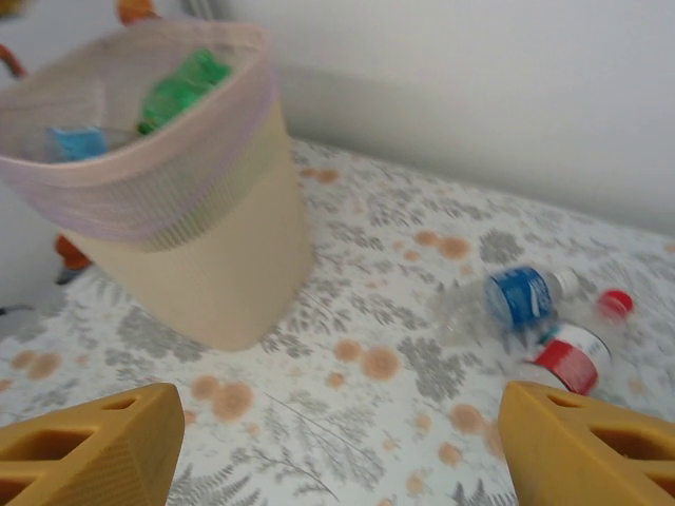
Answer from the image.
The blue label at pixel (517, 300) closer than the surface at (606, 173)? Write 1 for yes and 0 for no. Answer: 1
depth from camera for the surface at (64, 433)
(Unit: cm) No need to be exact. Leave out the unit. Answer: 7
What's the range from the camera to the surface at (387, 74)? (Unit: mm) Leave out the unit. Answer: 656
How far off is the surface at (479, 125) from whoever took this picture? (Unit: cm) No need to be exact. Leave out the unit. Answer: 62
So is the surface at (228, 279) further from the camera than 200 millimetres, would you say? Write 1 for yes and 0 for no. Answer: 1
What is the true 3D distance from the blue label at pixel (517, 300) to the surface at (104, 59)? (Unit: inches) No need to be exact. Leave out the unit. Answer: 21
